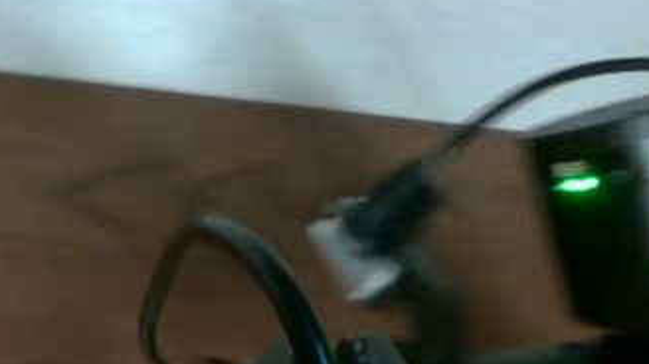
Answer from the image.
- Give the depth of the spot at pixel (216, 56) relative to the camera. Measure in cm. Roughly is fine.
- Along the camera's viewing axis, the spot at pixel (216, 56) is 52 cm out.
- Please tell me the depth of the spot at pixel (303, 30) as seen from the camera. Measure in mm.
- Relative to the camera, the spot at pixel (303, 30) sits at a depth of 510 mm.
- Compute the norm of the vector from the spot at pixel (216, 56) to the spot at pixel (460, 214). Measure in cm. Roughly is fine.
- A straight line from the spot at pixel (216, 56) to the spot at pixel (460, 214) would be 27 cm long.
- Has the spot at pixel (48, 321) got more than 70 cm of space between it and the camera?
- no
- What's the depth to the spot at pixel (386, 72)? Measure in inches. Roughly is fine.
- The distance between the lens and the spot at pixel (386, 72) is 23 in.
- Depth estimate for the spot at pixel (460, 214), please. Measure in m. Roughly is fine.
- From the viewpoint of this photo, the spot at pixel (460, 214) is 0.61 m away.
